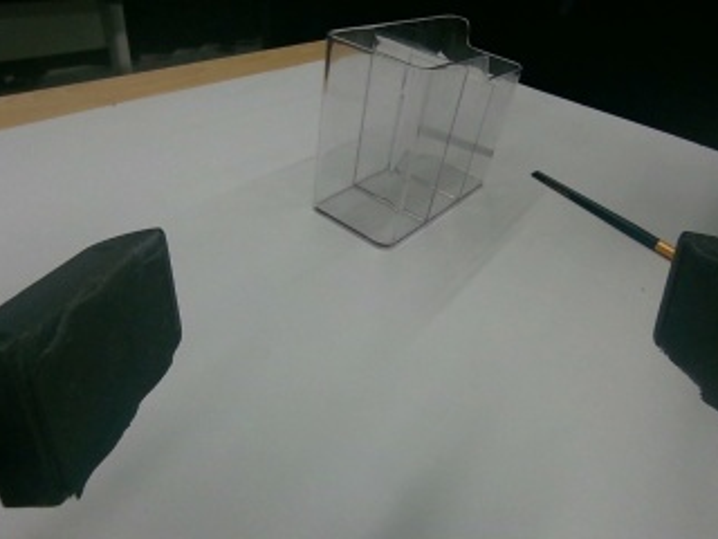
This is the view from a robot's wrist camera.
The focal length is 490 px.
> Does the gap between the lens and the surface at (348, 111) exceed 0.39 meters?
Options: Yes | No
No
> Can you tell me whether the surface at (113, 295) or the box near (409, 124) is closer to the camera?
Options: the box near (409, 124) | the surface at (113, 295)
the surface at (113, 295)
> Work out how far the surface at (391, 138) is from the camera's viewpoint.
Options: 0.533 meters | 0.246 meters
0.246 meters
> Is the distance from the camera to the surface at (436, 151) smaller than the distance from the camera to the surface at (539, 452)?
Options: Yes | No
No
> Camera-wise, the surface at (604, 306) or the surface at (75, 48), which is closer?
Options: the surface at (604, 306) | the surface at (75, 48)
the surface at (604, 306)
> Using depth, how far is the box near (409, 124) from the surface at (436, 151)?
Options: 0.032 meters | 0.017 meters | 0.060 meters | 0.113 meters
0.032 meters
